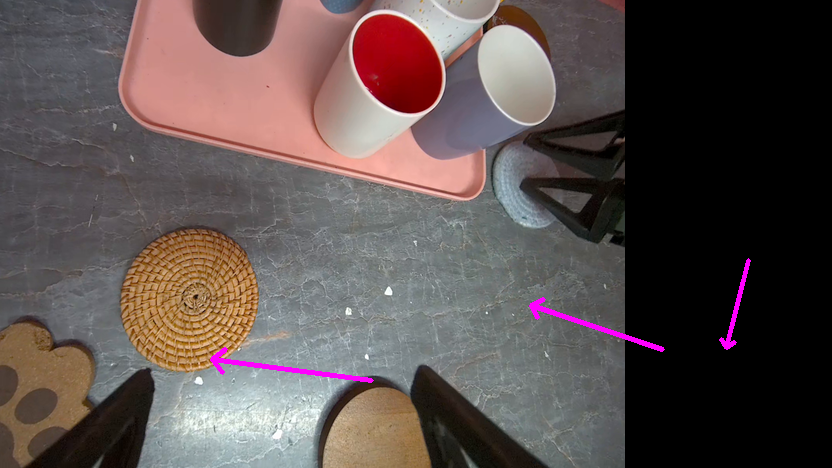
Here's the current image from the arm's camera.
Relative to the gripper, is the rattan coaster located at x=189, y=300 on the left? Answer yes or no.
Yes
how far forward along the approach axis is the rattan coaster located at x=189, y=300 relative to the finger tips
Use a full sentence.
The approach-axis offset between the TCP and the rattan coaster located at x=189, y=300 is 11.2cm.
